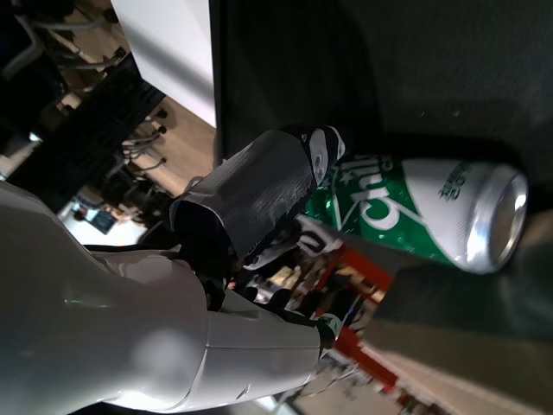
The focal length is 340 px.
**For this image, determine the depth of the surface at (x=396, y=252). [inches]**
11.6 inches.

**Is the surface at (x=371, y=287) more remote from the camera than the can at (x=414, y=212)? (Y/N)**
Y.

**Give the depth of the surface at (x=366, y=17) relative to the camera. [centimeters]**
13.5 centimeters.

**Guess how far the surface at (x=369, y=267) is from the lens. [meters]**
1.311 meters.

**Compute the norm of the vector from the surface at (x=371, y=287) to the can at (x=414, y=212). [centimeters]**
130.4 centimeters.

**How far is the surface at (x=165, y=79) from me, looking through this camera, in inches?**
11.8 inches.

